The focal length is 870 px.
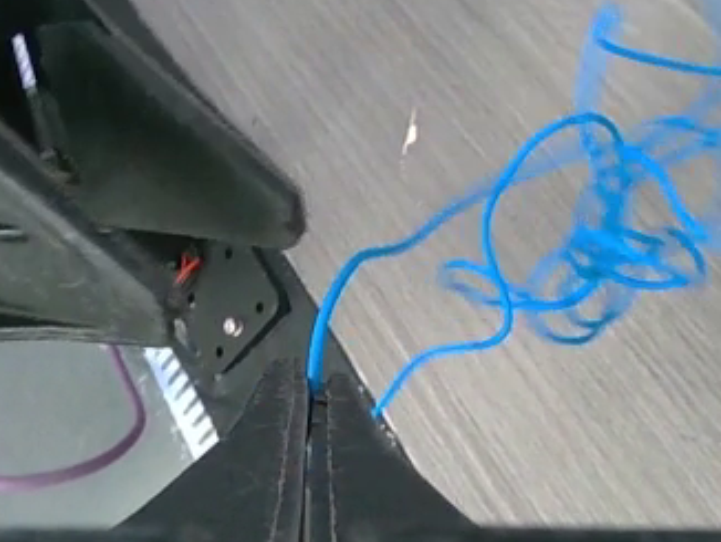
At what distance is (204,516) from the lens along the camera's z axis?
3.27 inches

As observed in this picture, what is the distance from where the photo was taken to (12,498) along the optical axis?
24.76 inches

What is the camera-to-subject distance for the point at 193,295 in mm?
510

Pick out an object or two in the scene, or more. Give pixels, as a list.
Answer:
- blue cable (589,231)

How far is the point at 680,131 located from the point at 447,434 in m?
0.17

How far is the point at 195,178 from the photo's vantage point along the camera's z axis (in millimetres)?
212

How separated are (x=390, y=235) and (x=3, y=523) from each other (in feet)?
1.33

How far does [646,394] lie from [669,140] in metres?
0.10

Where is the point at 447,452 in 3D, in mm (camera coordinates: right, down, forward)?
(41, 85, 406)

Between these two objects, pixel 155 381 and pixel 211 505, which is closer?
pixel 211 505

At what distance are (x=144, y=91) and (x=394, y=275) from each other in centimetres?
23.8

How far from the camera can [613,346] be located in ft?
1.18

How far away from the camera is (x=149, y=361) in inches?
21.24

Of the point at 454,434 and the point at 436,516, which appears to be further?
the point at 454,434

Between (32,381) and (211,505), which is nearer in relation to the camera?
(211,505)

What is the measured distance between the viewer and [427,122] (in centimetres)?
42.4

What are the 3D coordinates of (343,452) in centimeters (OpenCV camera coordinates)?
(-0.2, 2.2, 10.3)

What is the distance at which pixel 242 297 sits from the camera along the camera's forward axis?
0.48 metres
